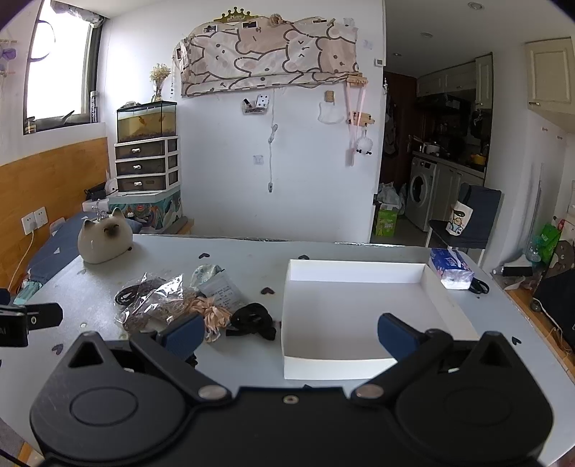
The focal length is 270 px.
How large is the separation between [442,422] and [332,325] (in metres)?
0.43

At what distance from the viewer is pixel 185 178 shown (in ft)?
4.89

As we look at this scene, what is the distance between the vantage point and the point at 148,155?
1.20 metres

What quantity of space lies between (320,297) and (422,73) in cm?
350.5

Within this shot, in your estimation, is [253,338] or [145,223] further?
[145,223]

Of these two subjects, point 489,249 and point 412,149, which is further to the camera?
point 412,149

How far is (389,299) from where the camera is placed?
1.737 feet

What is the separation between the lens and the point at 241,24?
106.4 cm

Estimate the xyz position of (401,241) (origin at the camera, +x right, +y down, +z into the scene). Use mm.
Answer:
(1153, -91, 2679)

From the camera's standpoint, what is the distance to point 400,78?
2.90 meters

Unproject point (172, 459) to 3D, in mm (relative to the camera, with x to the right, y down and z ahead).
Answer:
(-22, 39, 34)

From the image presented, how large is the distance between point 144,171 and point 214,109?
516 millimetres

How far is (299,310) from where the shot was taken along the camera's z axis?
0.49 metres

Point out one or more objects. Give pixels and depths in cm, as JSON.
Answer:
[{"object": "white box", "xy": [356, 305], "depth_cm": 51.2}, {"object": "beige scrunchie", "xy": [212, 313], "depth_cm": 43.2}, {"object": "blue tissue pack", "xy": [451, 268], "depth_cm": 54.8}]

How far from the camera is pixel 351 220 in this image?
5.213ft

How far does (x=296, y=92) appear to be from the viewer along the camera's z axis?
125.7 centimetres

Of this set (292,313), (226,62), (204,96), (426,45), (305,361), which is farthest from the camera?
(426,45)

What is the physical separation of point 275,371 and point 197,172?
1.39 meters
